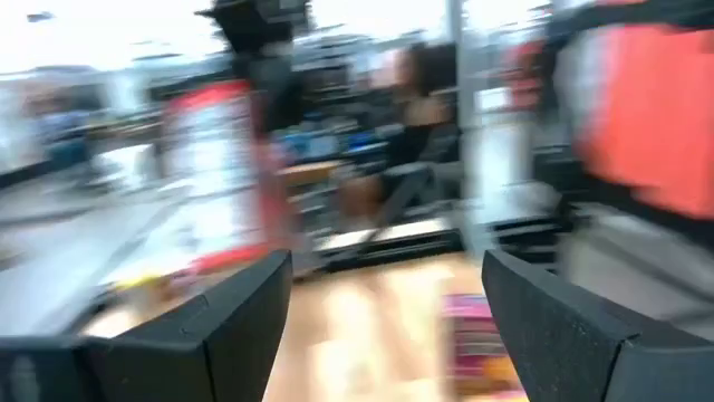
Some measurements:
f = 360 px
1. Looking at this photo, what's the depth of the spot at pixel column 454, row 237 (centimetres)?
Roughly 77.7 centimetres.
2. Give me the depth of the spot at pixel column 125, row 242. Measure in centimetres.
342.2 centimetres from the camera.
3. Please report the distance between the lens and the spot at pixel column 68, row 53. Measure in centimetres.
433.6 centimetres from the camera.
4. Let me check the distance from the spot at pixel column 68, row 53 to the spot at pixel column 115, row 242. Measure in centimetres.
Looks like 265.5 centimetres.
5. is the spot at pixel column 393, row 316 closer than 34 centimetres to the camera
no
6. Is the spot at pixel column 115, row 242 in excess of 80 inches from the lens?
yes
